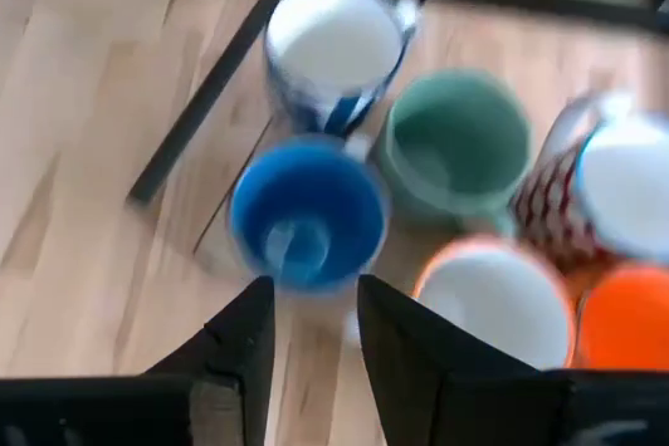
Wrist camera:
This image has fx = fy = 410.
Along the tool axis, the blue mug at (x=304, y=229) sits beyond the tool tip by 20.2 centimetres.
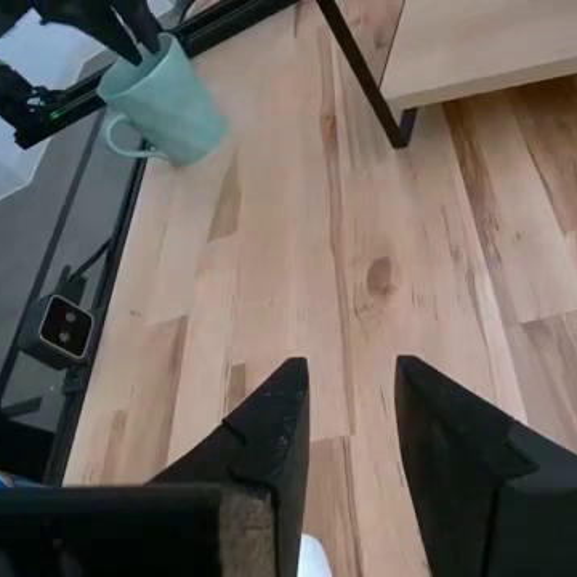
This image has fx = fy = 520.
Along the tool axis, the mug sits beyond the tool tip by 40.8 centimetres.
